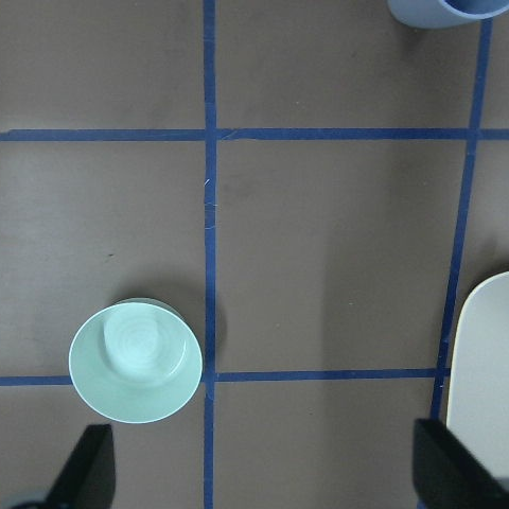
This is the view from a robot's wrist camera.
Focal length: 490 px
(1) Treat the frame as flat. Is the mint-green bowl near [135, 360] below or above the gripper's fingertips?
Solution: The mint-green bowl near [135, 360] appears above the gripper's fingertips in the frame.
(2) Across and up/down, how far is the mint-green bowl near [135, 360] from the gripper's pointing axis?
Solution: It's 4.0 inches left and 3.0 inches down.
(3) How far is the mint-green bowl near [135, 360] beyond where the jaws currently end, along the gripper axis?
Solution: Roughly 12.6 inches.
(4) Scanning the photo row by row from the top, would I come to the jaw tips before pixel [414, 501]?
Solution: Yes.
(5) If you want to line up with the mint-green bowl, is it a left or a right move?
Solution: Left, judging by the image.
